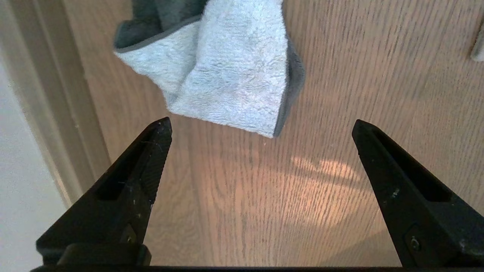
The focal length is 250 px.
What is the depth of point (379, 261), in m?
0.372
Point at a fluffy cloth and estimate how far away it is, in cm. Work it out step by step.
Pixel: (217, 57)
Edges: (133, 68), (303, 68)
Size in the image = 303 - 133 = 170 px
Real size ~ 15.9 cm
Distance = focal length * real size / size in the image = 250 * 15.9 / 170 = 23.4 cm
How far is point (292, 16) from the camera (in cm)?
22.1
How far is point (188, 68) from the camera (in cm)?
23.1
